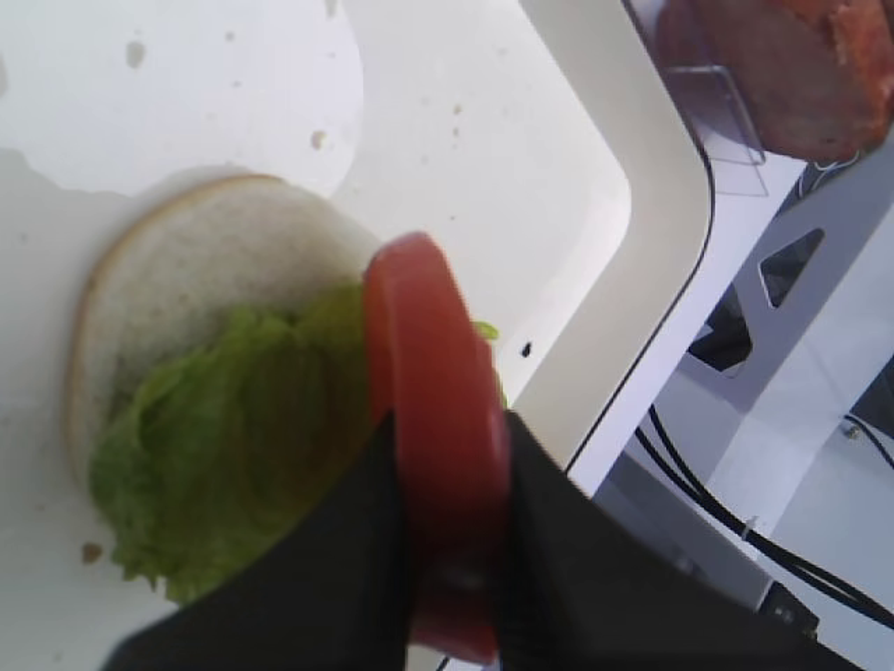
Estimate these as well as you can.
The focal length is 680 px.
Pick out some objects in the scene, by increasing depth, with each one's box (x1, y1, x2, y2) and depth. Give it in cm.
1. green lettuce leaf: [89, 287, 372, 604]; 12.1 cm
2. round bread slice: [64, 176, 379, 486]; 13.1 cm
3. cooked meat piece: [658, 0, 894, 161]; 17.0 cm
4. white cutting board: [0, 0, 631, 671]; 17.6 cm

